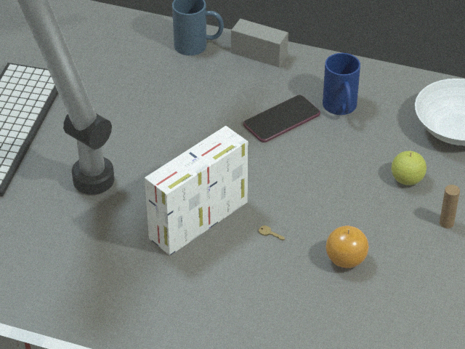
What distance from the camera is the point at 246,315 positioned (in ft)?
6.79

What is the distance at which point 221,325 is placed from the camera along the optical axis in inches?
80.92

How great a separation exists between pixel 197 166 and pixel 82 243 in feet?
0.86

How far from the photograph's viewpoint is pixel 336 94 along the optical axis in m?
2.40

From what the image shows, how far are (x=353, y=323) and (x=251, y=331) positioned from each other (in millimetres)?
173

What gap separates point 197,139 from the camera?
2384 millimetres

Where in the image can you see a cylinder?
[449,206]

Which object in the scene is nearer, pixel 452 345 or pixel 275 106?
pixel 452 345

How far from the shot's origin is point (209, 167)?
2.11m

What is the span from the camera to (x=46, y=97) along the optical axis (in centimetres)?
244.7

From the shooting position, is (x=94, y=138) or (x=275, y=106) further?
(x=275, y=106)

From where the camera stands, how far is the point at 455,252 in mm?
2170

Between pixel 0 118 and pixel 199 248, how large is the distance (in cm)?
51.4

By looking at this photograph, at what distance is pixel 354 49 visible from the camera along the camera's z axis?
3757 mm

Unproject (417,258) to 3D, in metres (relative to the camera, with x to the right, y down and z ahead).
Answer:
(0.326, 0.148, 2.161)

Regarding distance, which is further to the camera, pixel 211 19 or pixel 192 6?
pixel 211 19

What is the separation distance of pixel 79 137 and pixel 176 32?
45.0 cm

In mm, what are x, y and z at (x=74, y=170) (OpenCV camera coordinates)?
(-293, -7, 2272)
